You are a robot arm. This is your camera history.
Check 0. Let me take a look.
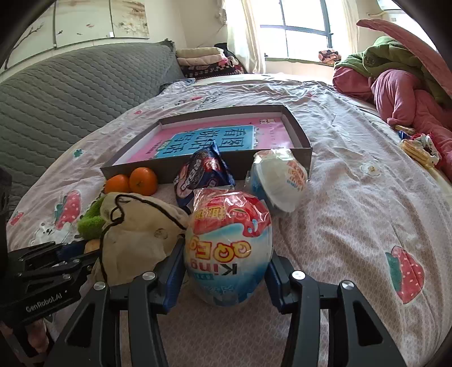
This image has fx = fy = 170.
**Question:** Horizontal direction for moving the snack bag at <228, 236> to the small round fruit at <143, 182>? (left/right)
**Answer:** left

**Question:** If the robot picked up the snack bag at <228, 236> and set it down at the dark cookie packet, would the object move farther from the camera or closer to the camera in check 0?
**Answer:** farther

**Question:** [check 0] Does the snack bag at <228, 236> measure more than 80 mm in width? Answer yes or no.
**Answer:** no

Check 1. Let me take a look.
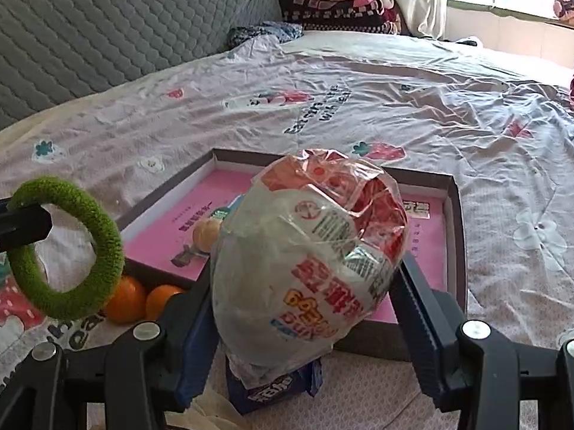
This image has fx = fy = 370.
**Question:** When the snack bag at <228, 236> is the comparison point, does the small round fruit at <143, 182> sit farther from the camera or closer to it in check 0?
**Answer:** farther

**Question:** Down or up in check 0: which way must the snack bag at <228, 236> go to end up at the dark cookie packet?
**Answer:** up

